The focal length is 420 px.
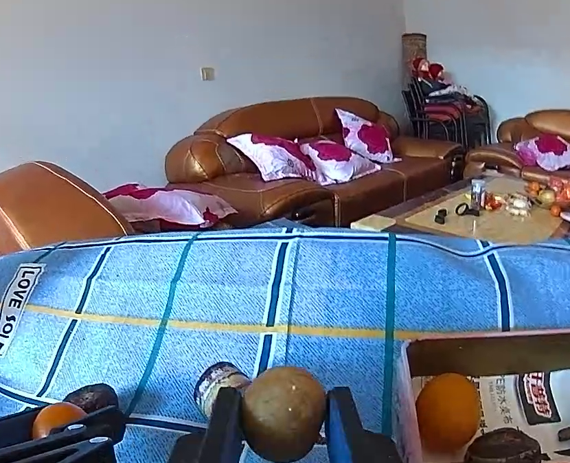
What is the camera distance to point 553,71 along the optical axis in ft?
10.239

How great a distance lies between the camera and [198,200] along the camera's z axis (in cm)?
148.1

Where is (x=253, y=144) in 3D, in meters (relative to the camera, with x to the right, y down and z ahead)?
(-0.169, -0.479, 2.286)

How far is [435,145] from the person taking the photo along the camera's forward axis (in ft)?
10.460

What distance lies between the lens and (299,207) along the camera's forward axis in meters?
1.984

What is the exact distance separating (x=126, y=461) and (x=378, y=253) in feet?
0.699

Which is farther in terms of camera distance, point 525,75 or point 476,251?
point 525,75

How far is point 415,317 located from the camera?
0.260 m

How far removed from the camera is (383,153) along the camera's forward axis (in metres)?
2.898

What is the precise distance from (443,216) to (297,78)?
2000 mm

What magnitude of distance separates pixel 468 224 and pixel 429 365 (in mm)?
1351

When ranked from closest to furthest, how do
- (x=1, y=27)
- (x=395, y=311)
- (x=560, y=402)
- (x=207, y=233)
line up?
(x=560, y=402) → (x=395, y=311) → (x=207, y=233) → (x=1, y=27)

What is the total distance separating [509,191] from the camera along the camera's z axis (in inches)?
70.53

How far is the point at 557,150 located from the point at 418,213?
1989 mm

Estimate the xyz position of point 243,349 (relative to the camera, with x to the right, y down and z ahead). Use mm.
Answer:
(-27, 76, 265)

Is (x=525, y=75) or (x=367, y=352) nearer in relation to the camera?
(x=367, y=352)

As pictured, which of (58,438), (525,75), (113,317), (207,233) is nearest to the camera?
(58,438)

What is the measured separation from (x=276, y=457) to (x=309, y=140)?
274.9 centimetres

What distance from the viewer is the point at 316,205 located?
2.049 meters

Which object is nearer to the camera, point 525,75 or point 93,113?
point 93,113

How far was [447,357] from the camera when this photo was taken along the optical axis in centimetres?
21.2

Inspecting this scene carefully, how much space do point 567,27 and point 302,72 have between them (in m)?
2.532

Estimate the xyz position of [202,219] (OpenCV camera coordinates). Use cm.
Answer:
(-26.7, -4.2, 136.5)
